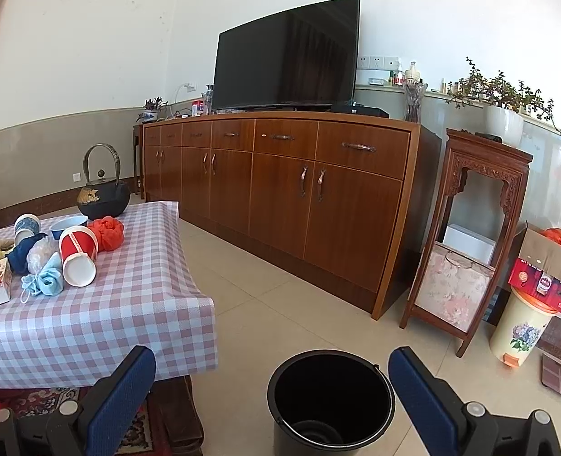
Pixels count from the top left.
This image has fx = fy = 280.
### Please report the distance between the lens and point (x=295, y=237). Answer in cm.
Looks like 127.7 centimetres.

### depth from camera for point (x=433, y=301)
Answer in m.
The camera is 0.918 metres from point (x=433, y=301).

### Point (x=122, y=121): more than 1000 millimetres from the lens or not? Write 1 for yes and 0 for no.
1

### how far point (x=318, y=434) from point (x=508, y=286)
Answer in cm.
Somewhere around 110.5 centimetres.

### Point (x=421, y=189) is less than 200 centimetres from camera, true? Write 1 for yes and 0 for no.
1

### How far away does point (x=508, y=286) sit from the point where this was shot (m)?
0.966 metres.

